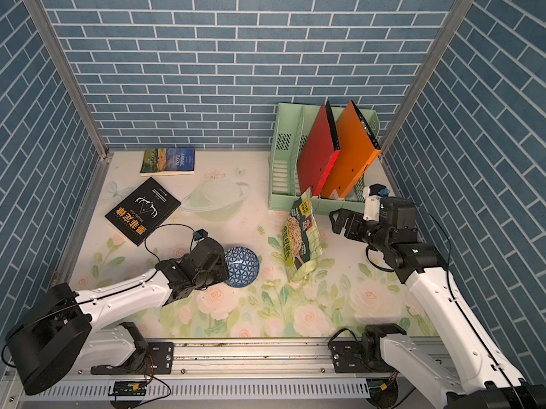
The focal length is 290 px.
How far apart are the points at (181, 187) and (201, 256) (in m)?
0.50
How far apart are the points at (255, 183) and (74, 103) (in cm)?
71.9
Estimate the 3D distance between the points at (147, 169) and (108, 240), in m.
0.31
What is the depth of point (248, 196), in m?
1.08
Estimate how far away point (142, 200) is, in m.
1.02
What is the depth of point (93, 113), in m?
1.12
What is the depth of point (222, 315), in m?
0.82
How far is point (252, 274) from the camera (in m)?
0.84
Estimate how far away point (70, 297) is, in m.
0.45
